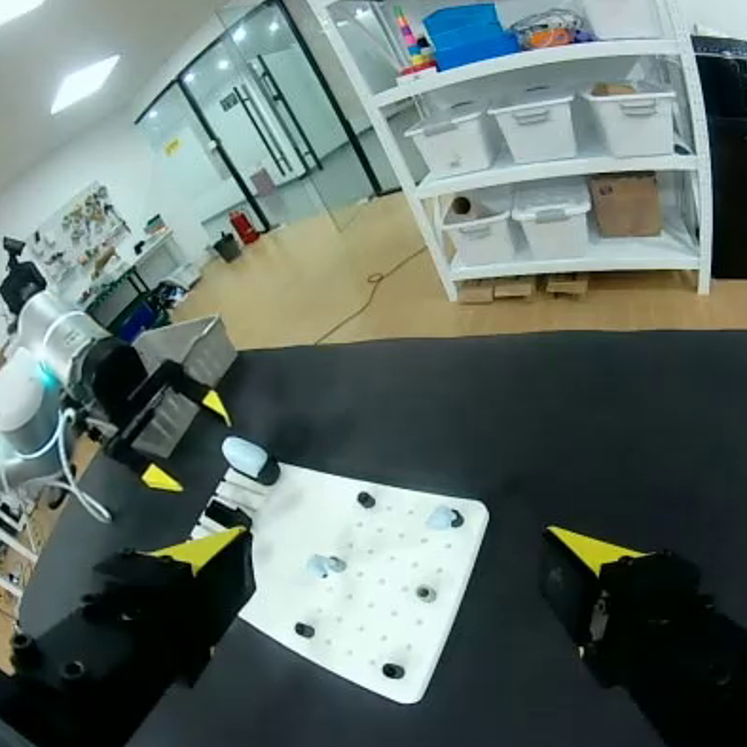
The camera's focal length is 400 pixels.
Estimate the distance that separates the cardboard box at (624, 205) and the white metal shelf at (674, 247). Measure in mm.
259 millimetres
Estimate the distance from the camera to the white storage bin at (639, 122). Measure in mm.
891 millimetres
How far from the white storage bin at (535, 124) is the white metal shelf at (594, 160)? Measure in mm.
233 millimetres
